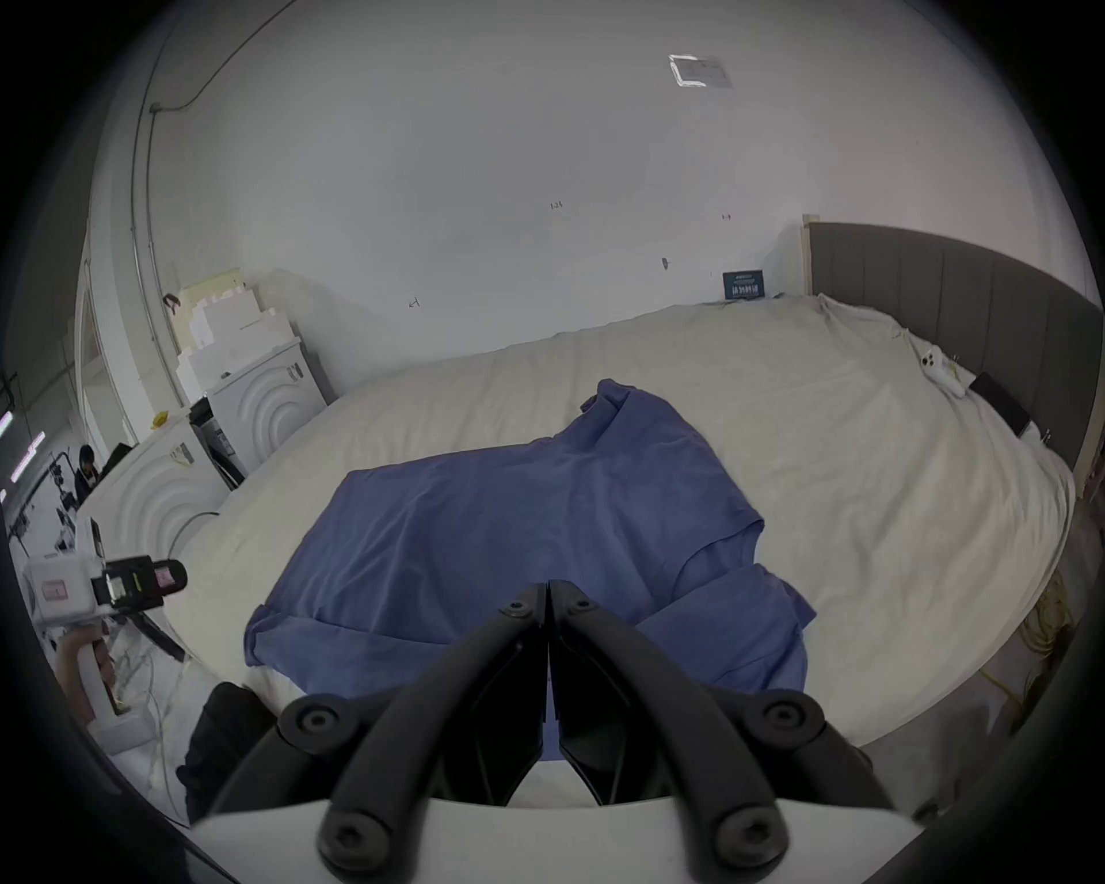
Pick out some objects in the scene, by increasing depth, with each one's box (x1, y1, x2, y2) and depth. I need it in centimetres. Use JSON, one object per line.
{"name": "blue shirt", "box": [245, 380, 814, 697], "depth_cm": 35.0}
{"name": "dark blue box", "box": [723, 270, 765, 300], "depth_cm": 103.4}

